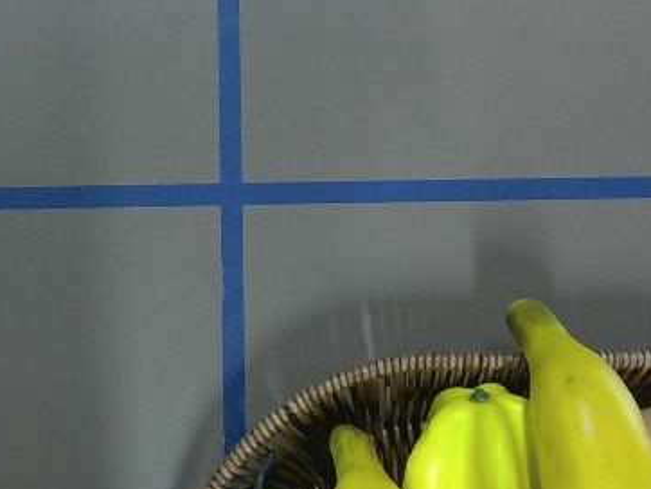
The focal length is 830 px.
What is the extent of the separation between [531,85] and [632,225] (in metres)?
0.082

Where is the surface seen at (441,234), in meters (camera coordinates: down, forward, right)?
(-0.005, 0.404, 0.055)

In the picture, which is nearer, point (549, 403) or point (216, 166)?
point (549, 403)

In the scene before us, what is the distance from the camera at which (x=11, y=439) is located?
378mm

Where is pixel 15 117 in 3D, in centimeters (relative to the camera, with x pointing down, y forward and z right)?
(-6.0, 37.8, -14.7)

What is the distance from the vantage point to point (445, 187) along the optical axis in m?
0.404

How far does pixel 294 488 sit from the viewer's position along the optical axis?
35.5cm

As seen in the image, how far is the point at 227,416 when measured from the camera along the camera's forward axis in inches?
15.37

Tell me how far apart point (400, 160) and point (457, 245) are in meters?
0.049

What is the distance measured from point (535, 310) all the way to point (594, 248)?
9.0cm

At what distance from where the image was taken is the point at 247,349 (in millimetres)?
392

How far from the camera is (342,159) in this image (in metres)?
0.399

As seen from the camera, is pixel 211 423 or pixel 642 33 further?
pixel 642 33

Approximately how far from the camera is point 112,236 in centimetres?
38.4

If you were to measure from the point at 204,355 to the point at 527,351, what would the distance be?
147mm

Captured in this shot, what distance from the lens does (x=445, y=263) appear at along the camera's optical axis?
40.5cm

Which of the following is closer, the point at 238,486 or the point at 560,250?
the point at 238,486

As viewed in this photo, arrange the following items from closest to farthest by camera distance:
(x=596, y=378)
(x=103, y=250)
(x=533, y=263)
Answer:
(x=596, y=378)
(x=103, y=250)
(x=533, y=263)

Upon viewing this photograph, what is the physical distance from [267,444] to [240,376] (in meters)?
0.052

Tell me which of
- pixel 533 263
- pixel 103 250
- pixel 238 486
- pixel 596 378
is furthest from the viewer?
pixel 533 263

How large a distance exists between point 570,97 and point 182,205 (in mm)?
196

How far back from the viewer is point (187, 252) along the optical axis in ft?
1.275

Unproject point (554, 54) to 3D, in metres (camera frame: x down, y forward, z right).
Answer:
(-0.093, 0.413, 0.111)
